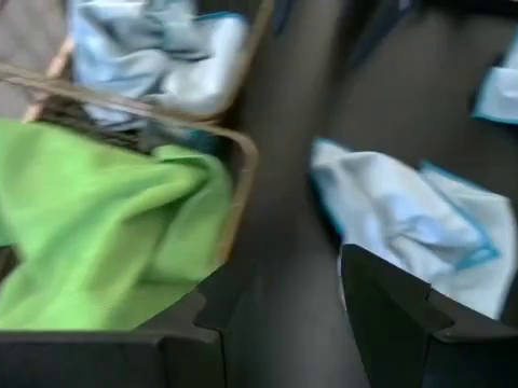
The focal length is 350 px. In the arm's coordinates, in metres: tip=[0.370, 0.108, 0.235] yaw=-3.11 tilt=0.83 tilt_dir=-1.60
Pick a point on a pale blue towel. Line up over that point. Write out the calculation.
Pale blue towel: at (155, 49)
Where the gripper would land: (266, 336)
Gap right in the picture ≈ -0.121 m
Gap up in the picture ≈ 0.277 m
Picture right, in the arm's axes = (cos(yaw), sin(yaw)) = (cos(-3.11), sin(-3.11)) = (-1.000, -0.032)
Picture up, in the arm's axes = (-sin(yaw), cos(yaw)) = (0.032, -1.000)
Move = gap right × picture right + gap up × picture up = -0.121 × (-1.000, -0.032) + 0.277 × (0.032, -1.000) = (0.130, -0.273) m
Target = tip + move = (0.370, 0.108) + (0.130, -0.273) = (0.500, -0.165) m
Distance to move = √(0.130² + (-0.273)²) = 0.302 m
Lined up to begin with (within 0.02 m)? 0.302 ≥ 0.02, so no
